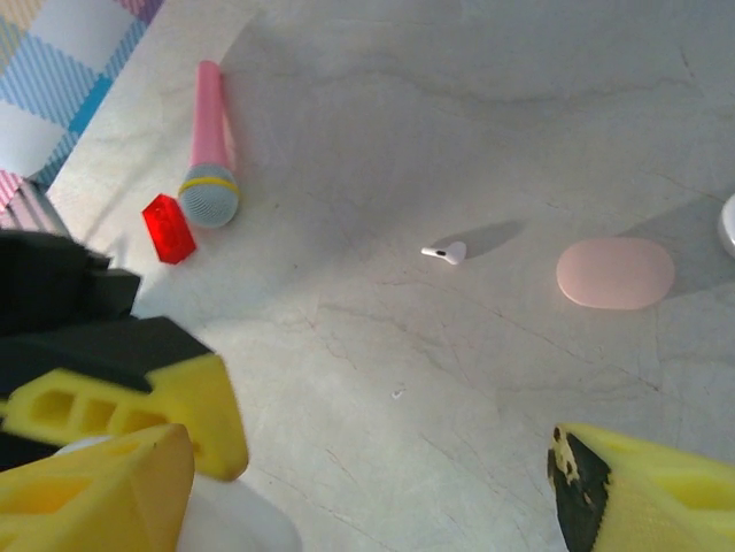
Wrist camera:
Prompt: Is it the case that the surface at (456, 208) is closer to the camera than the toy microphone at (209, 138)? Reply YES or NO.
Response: YES

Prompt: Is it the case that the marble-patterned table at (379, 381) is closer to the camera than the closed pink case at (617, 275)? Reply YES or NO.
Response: NO

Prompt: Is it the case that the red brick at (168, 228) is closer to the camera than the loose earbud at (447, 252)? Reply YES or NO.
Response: NO

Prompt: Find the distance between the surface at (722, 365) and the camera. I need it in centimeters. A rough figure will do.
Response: 25 centimeters

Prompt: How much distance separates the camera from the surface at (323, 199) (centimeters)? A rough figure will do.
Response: 38 centimeters

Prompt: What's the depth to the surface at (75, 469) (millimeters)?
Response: 71 millimeters

